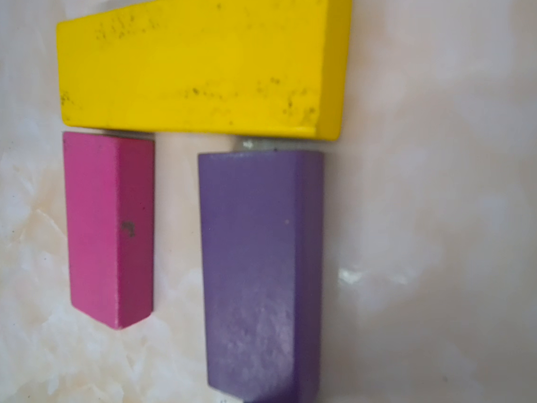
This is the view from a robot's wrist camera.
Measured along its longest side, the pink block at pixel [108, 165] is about 5.9 cm.
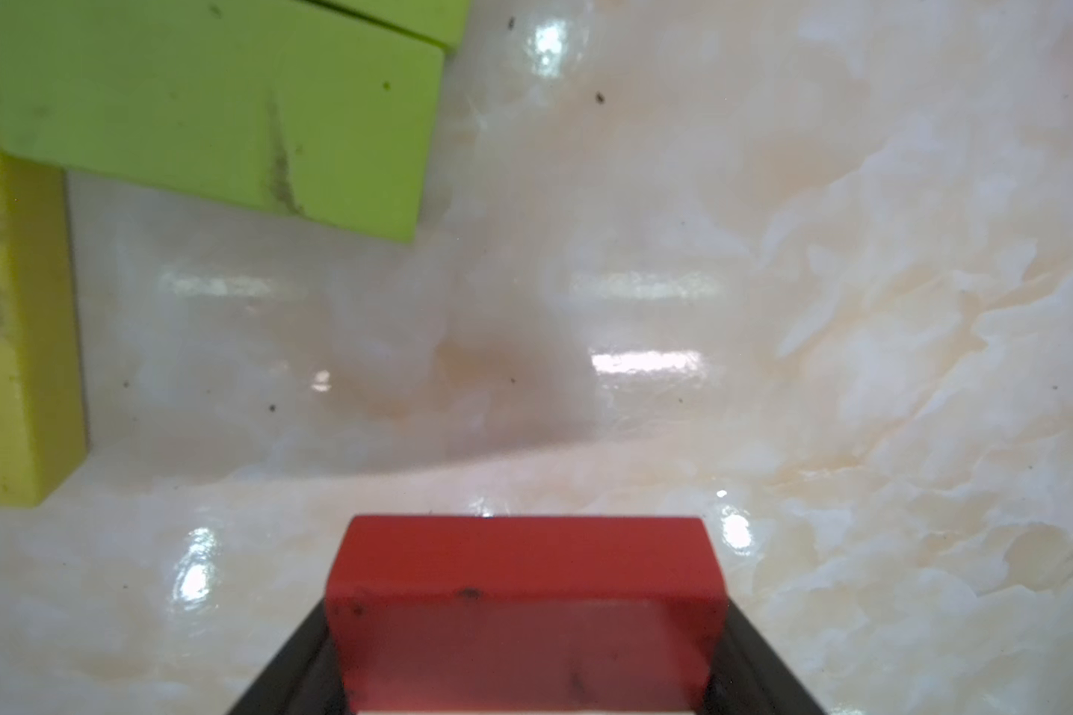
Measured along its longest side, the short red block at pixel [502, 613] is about 6.0 cm.
